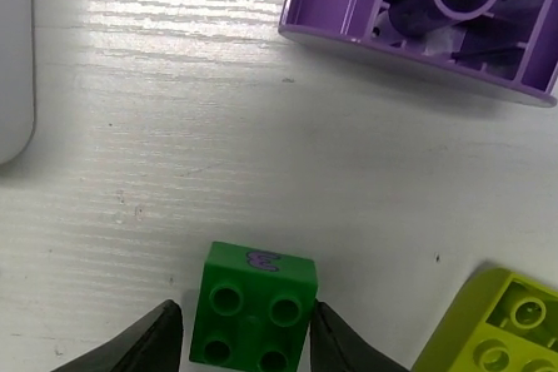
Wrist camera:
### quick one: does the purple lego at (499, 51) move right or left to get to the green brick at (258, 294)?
left

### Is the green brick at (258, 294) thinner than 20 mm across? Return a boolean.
false

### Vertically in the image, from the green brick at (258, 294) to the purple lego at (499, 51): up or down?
up

